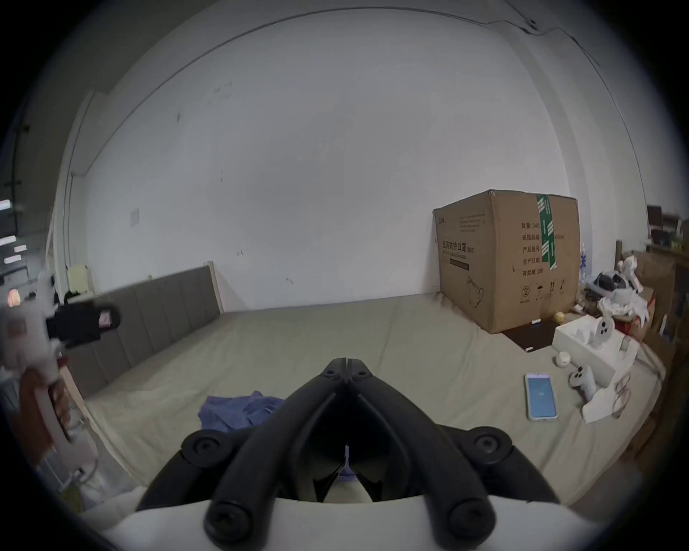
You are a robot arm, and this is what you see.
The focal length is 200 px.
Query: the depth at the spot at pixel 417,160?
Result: It's 1.056 meters away.
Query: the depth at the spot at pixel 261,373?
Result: It's 0.561 meters away.
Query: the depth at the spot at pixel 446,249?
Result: It's 0.999 meters away.
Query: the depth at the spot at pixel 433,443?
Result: It's 0.044 meters away.
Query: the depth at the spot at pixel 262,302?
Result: It's 1.310 meters away.
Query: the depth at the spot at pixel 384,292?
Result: It's 1.224 meters away.
